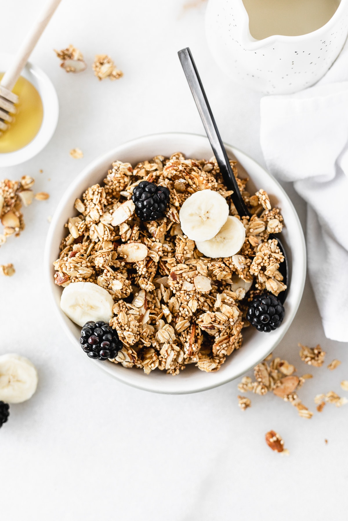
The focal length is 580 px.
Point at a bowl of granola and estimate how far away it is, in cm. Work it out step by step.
Location: (167, 269)
Edge pixels: (72, 183), (273, 346)
Apparent span = √((273 − 72)² + (346 − 183)²) = 259 px
True span ≈ 14.9 cm
Depth = focal length × true span ÷ apparent span = 580 × 14.9 ÷ 259 = 33.4 cm
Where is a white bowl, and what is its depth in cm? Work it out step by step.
Location: (252, 337)
Edge pixels: (127, 144), (239, 375)
Apparent span = √((239 − 127)² + (375 − 144)²) = 257 px
True span ≈ 15.1 cm
Depth = focal length × true span ÷ apparent span = 580 × 15.1 ÷ 257 = 34.1 cm
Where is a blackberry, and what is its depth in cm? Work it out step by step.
Location: (100, 341)
Edge pixels: (81, 328), (117, 352)
Apparent span = √((117 − 81)² + (352 − 328)²) = 43 px
True span ≈ 2.3 cm
Depth = focal length × true span ÷ apparent span = 580 × 2.3 ÷ 43 = 31.0 cm
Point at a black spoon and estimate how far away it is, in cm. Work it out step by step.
Location: (219, 149)
Edge pixels: (180, 51), (284, 301)
Apparent span = √((284 − 180)² + (301 − 51)²) = 271 px
True span ≈ 15.8 cm
Depth = focal length × true span ÷ apparent span = 580 × 15.8 ÷ 271 = 33.8 cm
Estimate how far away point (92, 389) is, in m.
0.398
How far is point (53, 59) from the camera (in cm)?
39.8
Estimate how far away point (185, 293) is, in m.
0.327
